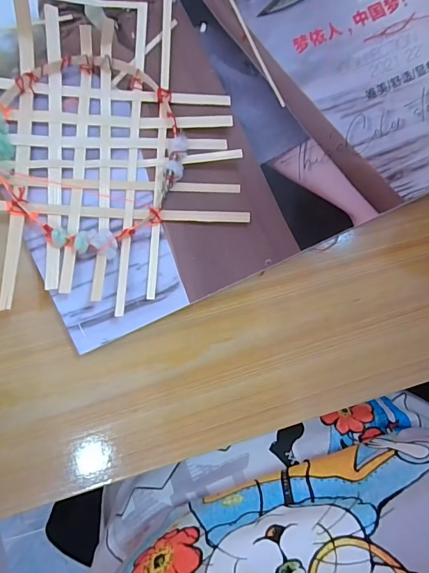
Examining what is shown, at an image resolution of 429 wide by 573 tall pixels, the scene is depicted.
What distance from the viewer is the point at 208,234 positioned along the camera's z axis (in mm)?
238

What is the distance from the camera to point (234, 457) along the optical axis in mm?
253

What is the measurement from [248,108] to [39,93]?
120mm

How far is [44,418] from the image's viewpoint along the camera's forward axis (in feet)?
0.76

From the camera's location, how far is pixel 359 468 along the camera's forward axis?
0.20 metres

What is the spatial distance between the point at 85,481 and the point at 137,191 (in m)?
0.17

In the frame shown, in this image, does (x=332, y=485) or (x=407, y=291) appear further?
(x=407, y=291)

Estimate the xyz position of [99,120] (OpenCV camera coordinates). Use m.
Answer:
(-0.066, -0.095, 0.237)

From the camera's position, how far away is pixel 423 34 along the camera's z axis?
249mm

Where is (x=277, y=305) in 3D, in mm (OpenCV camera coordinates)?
(38, 12, 243)

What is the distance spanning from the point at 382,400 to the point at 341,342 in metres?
0.06

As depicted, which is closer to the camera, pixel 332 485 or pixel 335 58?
pixel 332 485

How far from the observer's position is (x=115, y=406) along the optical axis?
234mm

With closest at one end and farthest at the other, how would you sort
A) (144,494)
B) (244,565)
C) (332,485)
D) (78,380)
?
(244,565) < (332,485) < (78,380) < (144,494)

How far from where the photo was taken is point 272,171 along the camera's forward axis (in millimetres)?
243

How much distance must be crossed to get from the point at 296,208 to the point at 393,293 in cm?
8.0

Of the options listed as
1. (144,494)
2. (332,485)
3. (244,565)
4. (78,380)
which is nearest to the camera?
(244,565)

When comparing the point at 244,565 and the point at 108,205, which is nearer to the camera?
the point at 244,565

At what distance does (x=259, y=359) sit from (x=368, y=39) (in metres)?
0.21

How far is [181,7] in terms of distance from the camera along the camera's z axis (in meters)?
0.25

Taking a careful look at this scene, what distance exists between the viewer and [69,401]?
9.12 inches

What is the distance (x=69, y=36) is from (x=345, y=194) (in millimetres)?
184

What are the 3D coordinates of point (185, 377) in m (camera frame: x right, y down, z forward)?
(-0.017, 0.055, 0.237)
